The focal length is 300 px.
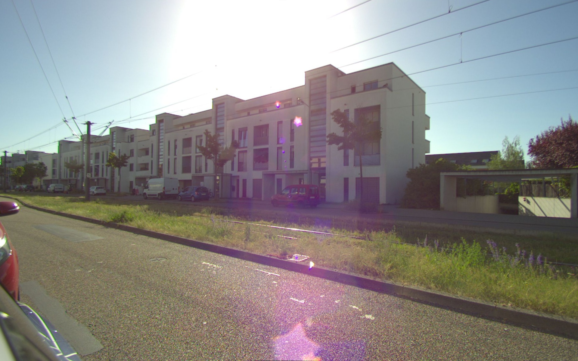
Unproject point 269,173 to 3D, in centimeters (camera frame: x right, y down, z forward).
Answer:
(-152, -57, 2967)

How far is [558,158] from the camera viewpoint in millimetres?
22567

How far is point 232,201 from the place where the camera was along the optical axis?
3252cm

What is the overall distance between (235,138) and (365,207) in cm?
2329

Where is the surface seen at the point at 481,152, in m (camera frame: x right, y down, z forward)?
(42.99, -5.77, 65.61)

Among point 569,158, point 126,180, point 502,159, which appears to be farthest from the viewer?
point 126,180

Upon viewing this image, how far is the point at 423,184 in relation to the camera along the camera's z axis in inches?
884

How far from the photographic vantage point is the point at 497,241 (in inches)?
320

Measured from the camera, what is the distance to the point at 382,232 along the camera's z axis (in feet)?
31.7

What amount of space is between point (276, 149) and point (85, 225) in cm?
2392

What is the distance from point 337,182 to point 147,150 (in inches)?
1717

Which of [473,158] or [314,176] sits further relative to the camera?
[473,158]

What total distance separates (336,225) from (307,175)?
18769 mm

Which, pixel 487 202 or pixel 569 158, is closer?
pixel 569 158

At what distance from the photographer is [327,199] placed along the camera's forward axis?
28.9 m

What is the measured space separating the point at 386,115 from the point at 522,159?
35.7m

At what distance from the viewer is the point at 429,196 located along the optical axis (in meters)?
21.6

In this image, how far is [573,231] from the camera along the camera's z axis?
11036 mm

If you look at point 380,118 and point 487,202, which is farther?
point 487,202

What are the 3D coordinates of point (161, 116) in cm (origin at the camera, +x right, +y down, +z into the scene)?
(-2044, -1016, 4980)

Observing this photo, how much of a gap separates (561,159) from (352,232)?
2235 cm

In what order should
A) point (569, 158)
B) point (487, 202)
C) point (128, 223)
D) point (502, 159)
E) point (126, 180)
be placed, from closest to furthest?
point (128, 223) → point (569, 158) → point (487, 202) → point (502, 159) → point (126, 180)

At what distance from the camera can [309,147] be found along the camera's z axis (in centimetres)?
3093
